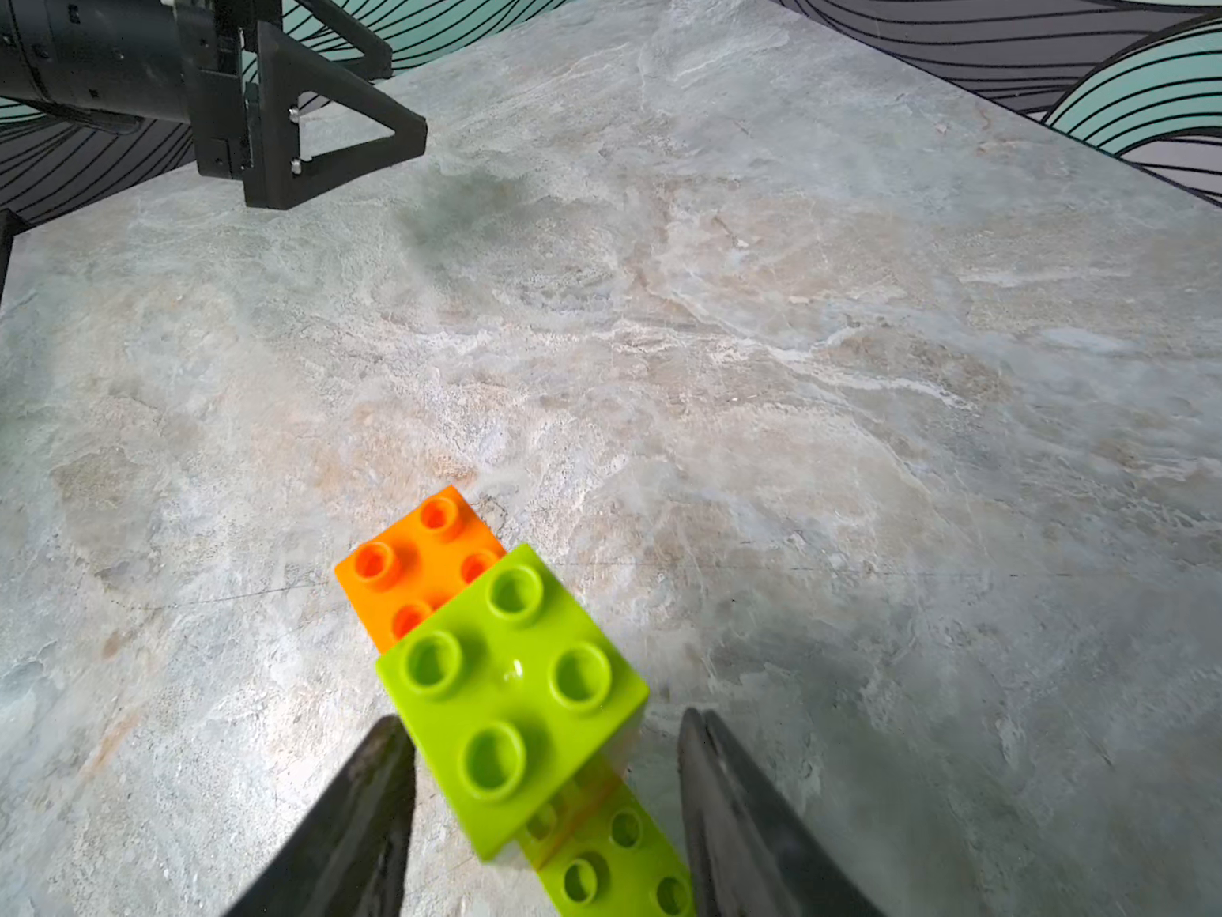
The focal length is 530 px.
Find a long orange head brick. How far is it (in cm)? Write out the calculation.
Pixel: (424, 559)
Edge pixels: (356, 612), (476, 515)
Size in the image = sqrt((476 - 356)**2 + (612 - 515)**2) = 154 px
Physical size ~ 3.0 cm
Distance = focal length * physical size / size in the image = 530 * 3.0 / 154 = 10.3 cm
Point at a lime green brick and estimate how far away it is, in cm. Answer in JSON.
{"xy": [514, 688], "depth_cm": 8.2}
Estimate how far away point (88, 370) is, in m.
0.364
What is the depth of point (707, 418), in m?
0.261
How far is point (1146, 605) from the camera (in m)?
0.192
